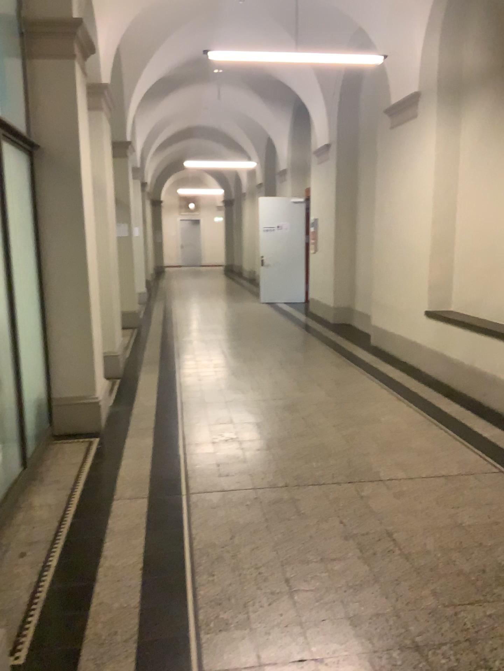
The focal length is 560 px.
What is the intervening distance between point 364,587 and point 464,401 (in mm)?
2820

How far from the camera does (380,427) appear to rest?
4395 millimetres

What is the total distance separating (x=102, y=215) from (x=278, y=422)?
2.31 metres

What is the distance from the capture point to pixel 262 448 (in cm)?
400

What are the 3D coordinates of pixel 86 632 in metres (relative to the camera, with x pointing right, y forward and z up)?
(-0.64, 2.19, -1.18)

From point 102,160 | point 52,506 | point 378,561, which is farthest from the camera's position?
point 102,160

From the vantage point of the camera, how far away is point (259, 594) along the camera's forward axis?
2400 mm

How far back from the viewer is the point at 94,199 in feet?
15.2

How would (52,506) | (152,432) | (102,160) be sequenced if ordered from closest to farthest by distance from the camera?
(52,506) < (152,432) < (102,160)

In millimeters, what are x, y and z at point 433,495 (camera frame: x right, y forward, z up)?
(1063, 3275, -977)

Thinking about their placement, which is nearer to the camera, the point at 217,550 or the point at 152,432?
the point at 217,550

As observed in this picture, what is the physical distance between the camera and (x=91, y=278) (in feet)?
14.9

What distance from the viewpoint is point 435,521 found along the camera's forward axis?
297 cm

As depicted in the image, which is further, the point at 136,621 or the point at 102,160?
the point at 102,160

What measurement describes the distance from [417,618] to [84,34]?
4.22 metres

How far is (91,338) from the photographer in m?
4.53

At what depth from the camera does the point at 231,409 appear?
480 cm

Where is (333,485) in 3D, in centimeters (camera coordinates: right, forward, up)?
(50, 343, -96)

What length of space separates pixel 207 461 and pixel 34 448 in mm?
1175

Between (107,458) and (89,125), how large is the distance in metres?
2.60

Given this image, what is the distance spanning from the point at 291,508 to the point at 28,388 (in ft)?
5.90

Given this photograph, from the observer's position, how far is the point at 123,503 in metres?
3.23

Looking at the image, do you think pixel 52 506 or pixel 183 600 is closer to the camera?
pixel 183 600
